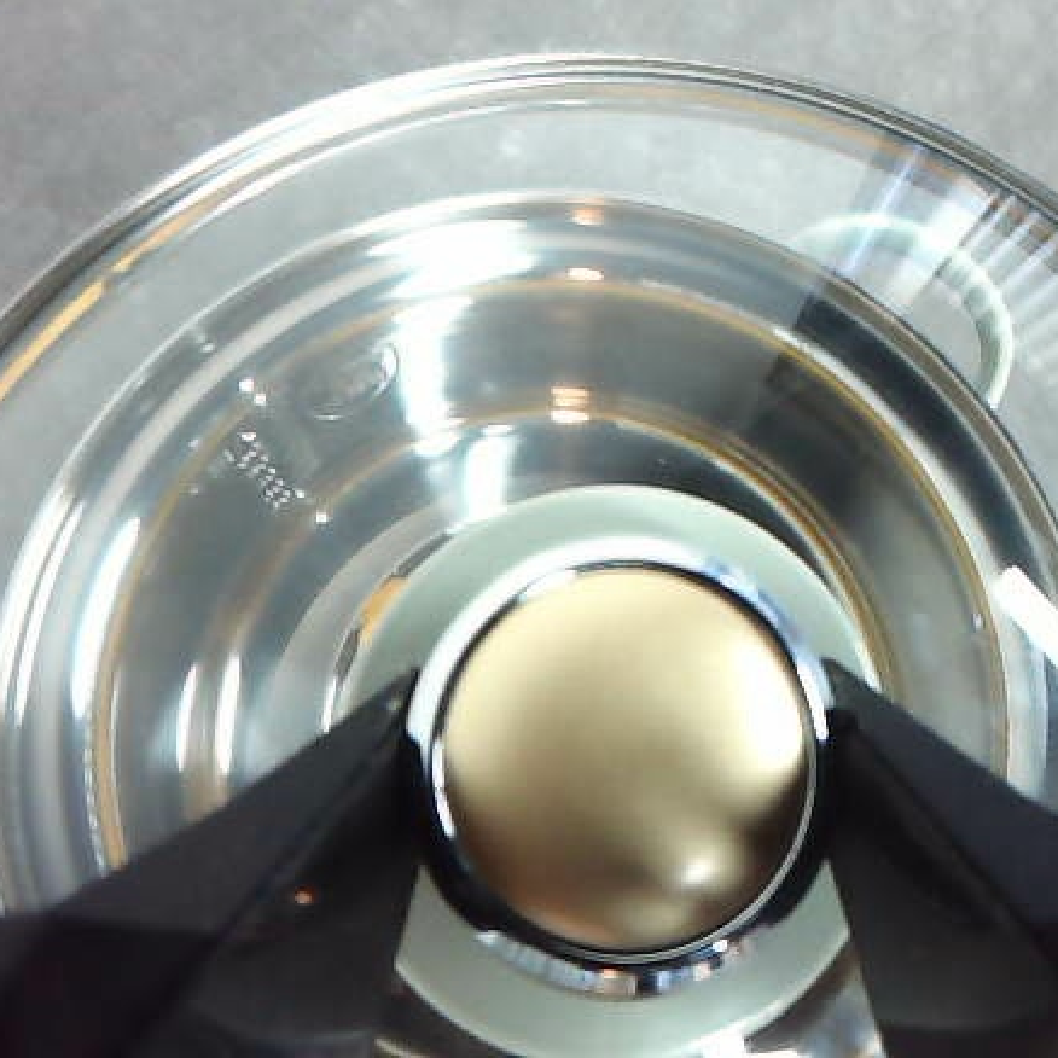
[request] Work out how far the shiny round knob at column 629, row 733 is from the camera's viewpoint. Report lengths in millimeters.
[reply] Around 106 millimeters.
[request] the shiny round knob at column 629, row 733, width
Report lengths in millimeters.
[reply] Around 36 millimeters.
